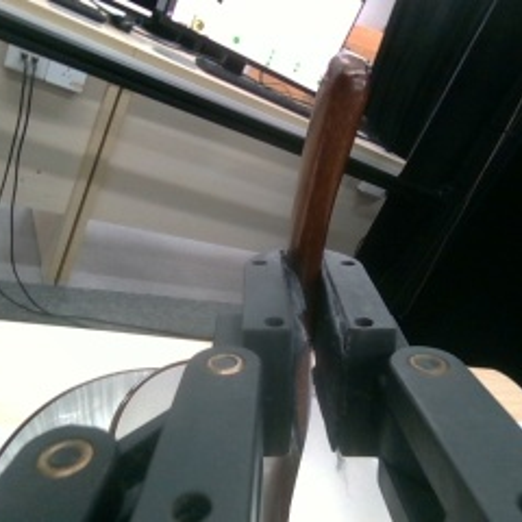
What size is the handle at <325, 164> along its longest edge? 4.1 centimetres.
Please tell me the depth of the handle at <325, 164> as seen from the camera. 8.5 centimetres.
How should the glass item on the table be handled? Gently, avoiding knocks or hard squeezing.
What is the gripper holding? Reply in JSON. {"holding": "brown wooden stick or handle"}
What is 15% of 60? 15% of 60 is 9.
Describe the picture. A dark grey two-jaw gripper holds a brown wooden stick-like object upright over a white surface with round clear glass-like items, with a desk, a lit screen and black curtains behind.
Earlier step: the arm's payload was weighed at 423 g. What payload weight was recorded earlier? The recorded payload weight was 423 g.
